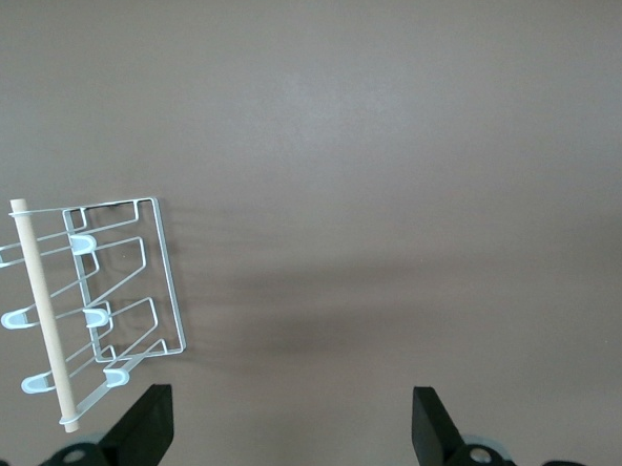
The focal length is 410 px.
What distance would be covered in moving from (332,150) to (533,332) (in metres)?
0.38

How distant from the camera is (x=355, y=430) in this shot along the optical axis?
23.80 inches

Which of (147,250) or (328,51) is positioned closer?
(328,51)

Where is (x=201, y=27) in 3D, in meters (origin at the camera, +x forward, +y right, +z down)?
(0.532, -0.142, -0.266)

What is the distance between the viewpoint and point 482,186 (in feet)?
1.77

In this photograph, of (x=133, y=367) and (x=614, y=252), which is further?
(x=133, y=367)

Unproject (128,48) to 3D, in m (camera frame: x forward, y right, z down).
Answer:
(0.541, -0.240, -0.243)

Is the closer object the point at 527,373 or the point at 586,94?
the point at 586,94

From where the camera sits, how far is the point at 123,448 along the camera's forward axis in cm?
11.5

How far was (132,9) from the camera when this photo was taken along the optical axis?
53.3 cm

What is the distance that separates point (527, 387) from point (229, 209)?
50.1 centimetres

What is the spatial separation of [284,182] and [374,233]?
0.466 ft

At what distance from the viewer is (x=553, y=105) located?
0.52m

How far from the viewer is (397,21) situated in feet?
1.70

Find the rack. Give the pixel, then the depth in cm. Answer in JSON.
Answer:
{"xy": [138, 287], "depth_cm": 58.9}

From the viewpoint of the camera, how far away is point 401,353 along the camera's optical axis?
22.92 inches

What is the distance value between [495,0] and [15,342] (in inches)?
32.38

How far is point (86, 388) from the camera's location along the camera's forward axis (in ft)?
2.02
